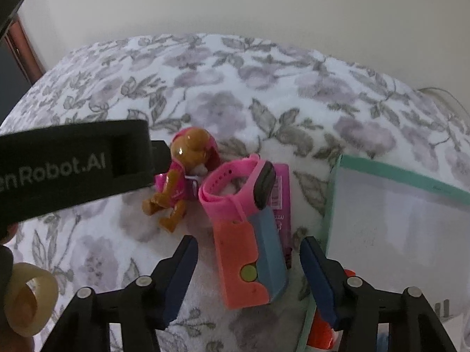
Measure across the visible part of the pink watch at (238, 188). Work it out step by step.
True size ~ 5.3 cm
Opposite edges: (204, 209), (274, 167)
Size in the image = sqrt((274 - 204)**2 + (209 - 167)**2) = 82 px
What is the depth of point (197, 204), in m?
0.165
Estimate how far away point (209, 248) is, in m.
0.149
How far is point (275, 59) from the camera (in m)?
0.263
